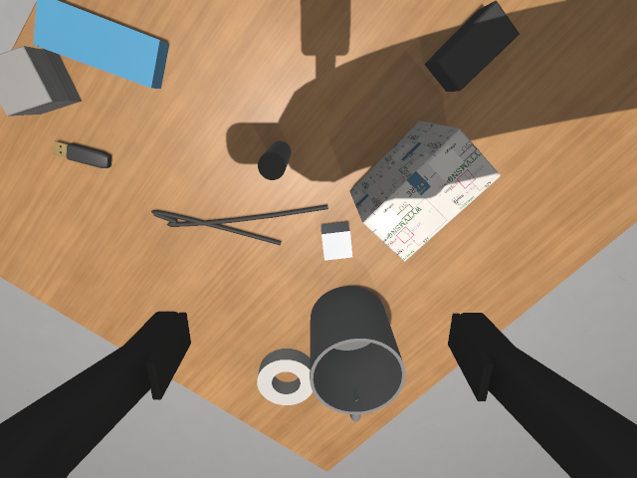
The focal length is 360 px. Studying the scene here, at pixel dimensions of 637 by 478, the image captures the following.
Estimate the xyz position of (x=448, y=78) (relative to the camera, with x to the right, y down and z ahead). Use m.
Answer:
(0.101, -0.125, 0.280)

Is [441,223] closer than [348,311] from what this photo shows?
Yes

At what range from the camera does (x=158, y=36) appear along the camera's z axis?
29.2 centimetres

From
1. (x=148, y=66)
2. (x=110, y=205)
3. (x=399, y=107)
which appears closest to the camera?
(x=148, y=66)

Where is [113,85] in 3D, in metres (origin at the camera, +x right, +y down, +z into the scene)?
(-0.174, -0.131, 0.305)

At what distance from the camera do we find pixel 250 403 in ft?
1.425

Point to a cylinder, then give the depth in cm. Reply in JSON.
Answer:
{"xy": [275, 160], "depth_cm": 25.6}

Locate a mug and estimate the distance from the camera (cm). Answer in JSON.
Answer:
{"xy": [354, 363], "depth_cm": 38.2}

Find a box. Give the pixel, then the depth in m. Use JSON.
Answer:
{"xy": [421, 186], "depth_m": 0.244}

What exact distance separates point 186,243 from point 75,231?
108mm

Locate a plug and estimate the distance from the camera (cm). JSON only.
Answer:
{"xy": [83, 154], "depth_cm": 31.5}

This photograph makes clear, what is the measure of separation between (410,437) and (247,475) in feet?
2.143

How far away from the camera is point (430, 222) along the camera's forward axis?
25.3 cm

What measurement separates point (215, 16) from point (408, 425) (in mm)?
1415

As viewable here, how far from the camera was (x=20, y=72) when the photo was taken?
0.265 m

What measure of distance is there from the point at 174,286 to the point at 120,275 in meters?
0.055

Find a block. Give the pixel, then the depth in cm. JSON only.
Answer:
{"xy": [472, 48], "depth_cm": 26.9}

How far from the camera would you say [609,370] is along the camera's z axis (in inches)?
49.11

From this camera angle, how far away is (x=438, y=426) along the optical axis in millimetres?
1329

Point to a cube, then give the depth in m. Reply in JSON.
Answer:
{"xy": [336, 241], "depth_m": 0.331}

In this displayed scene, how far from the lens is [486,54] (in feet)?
0.887

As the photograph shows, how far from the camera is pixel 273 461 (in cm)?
138.1

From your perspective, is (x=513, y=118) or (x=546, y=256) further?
(x=546, y=256)
